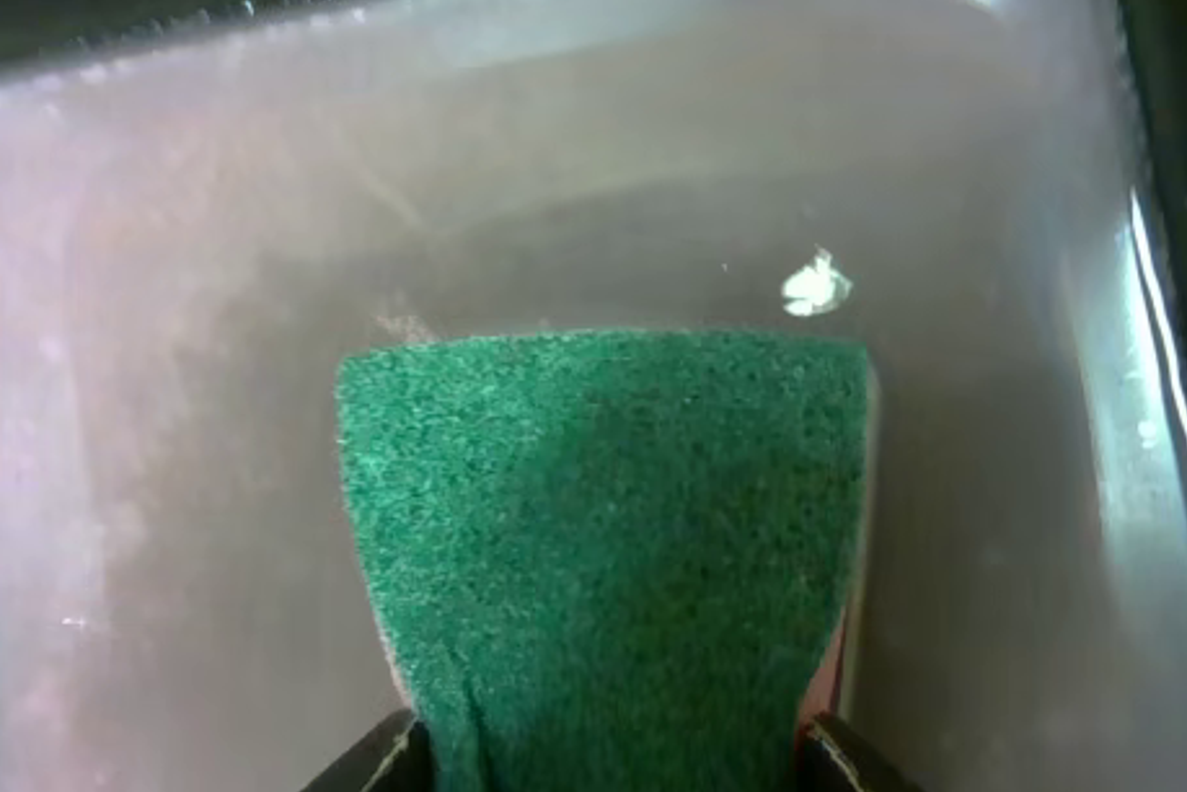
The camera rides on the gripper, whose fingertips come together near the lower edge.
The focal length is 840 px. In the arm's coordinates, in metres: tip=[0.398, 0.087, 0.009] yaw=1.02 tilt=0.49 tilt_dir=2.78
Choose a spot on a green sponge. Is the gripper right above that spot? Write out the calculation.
Green sponge: at (603, 480)
Where the gripper would land: (608, 755)
Offset right in the picture ≈ 0.001 m
Offset up in the picture ≈ 0.031 m
Picture right, in the arm's axes = (cos(yaw), sin(yaw)) = (cos(1.02), sin(1.02)) = (0.523, 0.852)
Picture up, in the arm's axes = (-sin(yaw), cos(yaw)) = (-0.852, 0.523)
Move = offset right · picture right + offset up · picture up = 0.001 · (0.523, 0.852) + 0.031 · (-0.852, 0.523) = (-0.026, 0.017) m
New position = tip + move = (0.398, 0.087) + (-0.026, 0.017) = (0.372, 0.104) m
Length of the move = √((-0.026)² + 0.017²) = 0.031 m
Lined up (within 0.02 m)? 0.031 ≥ 0.02, so no
